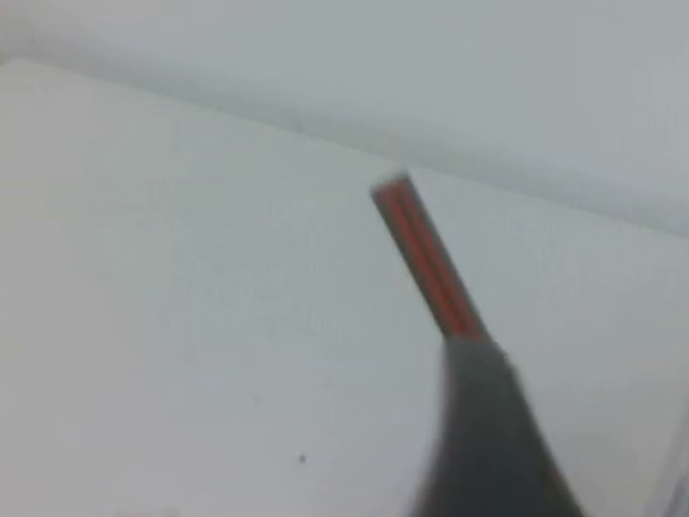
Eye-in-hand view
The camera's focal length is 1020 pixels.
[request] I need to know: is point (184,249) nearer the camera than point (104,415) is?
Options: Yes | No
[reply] No
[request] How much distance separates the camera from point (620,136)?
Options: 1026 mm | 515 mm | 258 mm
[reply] 515 mm
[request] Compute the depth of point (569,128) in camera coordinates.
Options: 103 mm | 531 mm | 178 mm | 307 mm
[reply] 531 mm
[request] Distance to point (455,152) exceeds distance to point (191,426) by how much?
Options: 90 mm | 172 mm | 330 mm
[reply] 172 mm
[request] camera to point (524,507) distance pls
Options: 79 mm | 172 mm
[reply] 79 mm
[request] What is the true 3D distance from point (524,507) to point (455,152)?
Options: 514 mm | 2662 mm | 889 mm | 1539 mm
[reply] 514 mm
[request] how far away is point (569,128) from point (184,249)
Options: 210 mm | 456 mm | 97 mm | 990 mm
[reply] 210 mm
